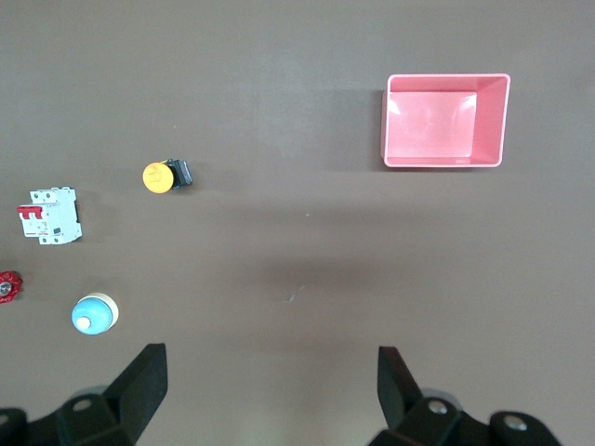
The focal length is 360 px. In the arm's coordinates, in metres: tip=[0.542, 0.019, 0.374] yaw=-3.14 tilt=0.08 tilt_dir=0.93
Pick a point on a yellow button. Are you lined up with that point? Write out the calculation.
Yellow button: at (158, 176)
Spot straight below the gripper: (302, 218)
Gap right in the picture ≈ -0.180 m
Gap up in the picture ≈ 0.068 m
Picture right, in the arm's axes = (cos(yaw), sin(yaw)) = (cos(-3.14), sin(-3.14)) = (-1.000, -0.002)
Picture up, in the arm's axes = (-sin(yaw), cos(yaw)) = (0.002, -1.000)
Move = gap right × picture right + gap up × picture up = -0.180 × (-1.000, -0.002) + 0.068 × (0.002, -1.000) = (0.180, -0.068) m
Goal = tip + move = (0.542, 0.019) + (0.180, -0.068) = (0.722, -0.049) m
Distance to move = √(0.180² + (-0.068)²) = 0.192 m
Lined up (within 0.02 m)? 0.192 ≥ 0.02, so no
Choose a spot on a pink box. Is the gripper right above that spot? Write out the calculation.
Pink box: at (442, 120)
Spot straight below the gripper: (302, 218)
Gap right in the picture ≈ 0.197 m
Gap up in the picture ≈ 0.140 m
Picture right, in the arm's axes = (cos(yaw), sin(yaw)) = (cos(-3.14), sin(-3.14)) = (-1.000, -0.002)
Picture up, in the arm's axes = (-sin(yaw), cos(yaw)) = (0.002, -1.000)
Move = gap right × picture right + gap up × picture up = 0.197 × (-1.000, -0.002) + 0.140 × (0.002, -1.000) = (-0.197, -0.140) m
Goal = tip + move = (0.542, 0.019) + (-0.197, -0.140) = (0.345, -0.121) m
Distance to move = √((-0.197)² + (-0.140)²) = 0.242 m
Lined up (within 0.02 m)? 0.242 ≥ 0.02, so no
